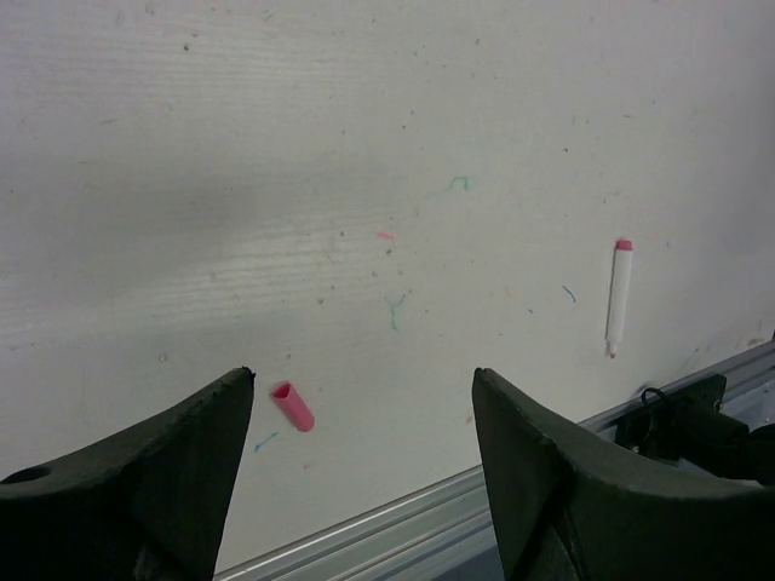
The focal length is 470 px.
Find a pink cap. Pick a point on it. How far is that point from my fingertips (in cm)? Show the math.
Where the fingertips would meet: pixel (368, 372), depth ≈ 14.8 cm
Pink cap: pixel (286, 396), depth ≈ 27.3 cm
Forward = object depth − fingertip depth = 27.3 − 14.8 = 12.5 cm
Right of the fingertips ≈ -5.5 cm
Down from the fingertips ≈ 3.5 cm
Total distance = √(forward² + right² + down²) = √(12.5² + (-5.5)² + 3.5²) = 14.1 cm
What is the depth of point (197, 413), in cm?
10.2
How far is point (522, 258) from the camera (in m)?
0.345
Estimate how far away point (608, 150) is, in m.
0.361
